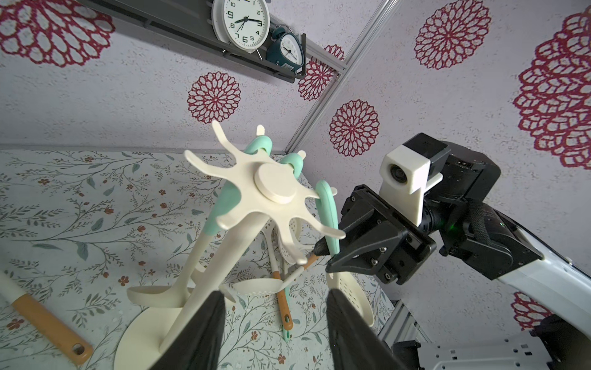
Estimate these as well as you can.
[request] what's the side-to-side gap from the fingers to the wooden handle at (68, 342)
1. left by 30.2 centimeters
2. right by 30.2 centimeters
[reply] 1.
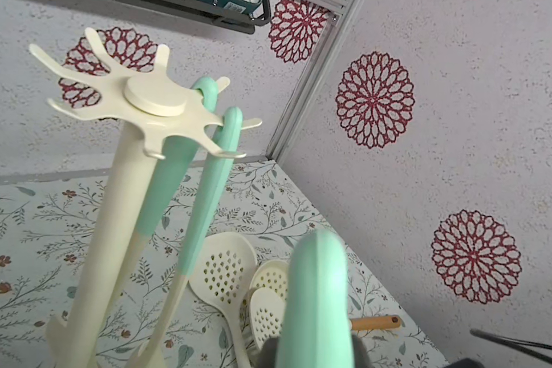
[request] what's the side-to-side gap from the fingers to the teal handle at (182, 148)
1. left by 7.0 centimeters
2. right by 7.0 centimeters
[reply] 1.
